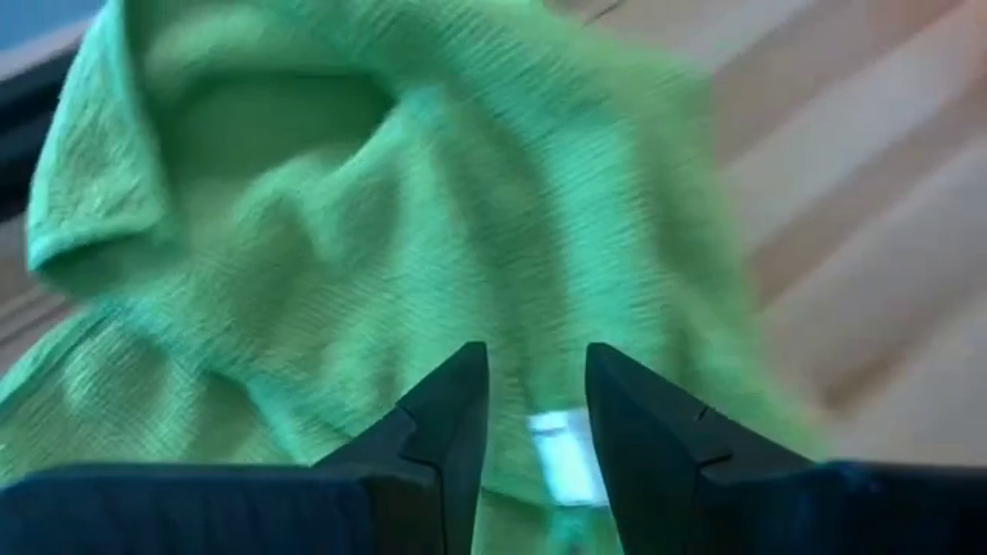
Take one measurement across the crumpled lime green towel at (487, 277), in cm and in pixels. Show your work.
Actual size ≈ 15.8 cm
Edges: (42, 277), (744, 277)
Size in the image = 744 - 42 = 702 px
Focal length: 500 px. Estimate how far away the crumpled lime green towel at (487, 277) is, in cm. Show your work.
Depth = focal length * actual size / size in the image = 500 * 15.8 / 702 = 11.3 cm
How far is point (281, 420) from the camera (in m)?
0.114
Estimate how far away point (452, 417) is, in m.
0.070
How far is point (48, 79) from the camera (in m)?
0.123
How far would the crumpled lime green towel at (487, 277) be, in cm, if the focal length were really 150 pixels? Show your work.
Depth = focal length * actual size / size in the image = 150 * 15.8 / 702 = 3.4 cm
